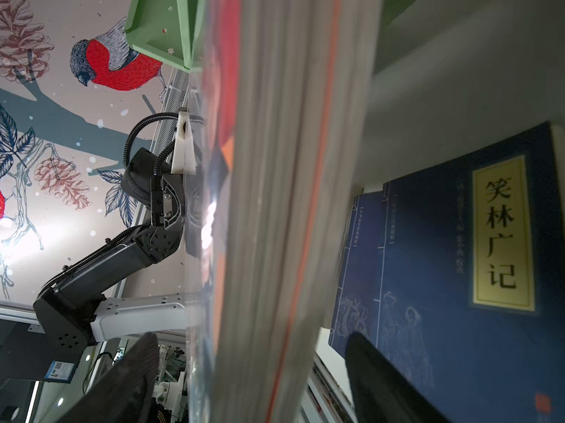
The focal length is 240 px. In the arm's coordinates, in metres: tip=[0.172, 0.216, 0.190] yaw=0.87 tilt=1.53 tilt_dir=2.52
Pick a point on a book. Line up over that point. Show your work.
Book: pixel (454, 285)
Going straight down, the gripper lands at: (509, 406)
Offset right in the image ≈ 0.019 m, after correcting for the viewing angle (in raw pixels, the point is left of the landing spot)
Offset up in the image ≈ 0.062 m
Image right, in the arm's axes = (cos(yaw), sin(yaw)) = (cos(0.87), sin(0.87)) = (0.645, 0.764)
Image up, in the arm's axes = (-sin(yaw), cos(yaw)) = (-0.764, 0.645)
Move = offset right · image right + offset up · image up = 0.019 · (0.645, 0.764) + 0.062 · (-0.764, 0.645) = (-0.035, 0.055) m
New position = tip + move = (0.172, 0.216) + (-0.035, 0.055) = (0.137, 0.271) m
Length of the move = √((-0.035)² + 0.055²) = 0.065 m
Already lined up (within 0.02 m)? 0.065 ≥ 0.02, so no
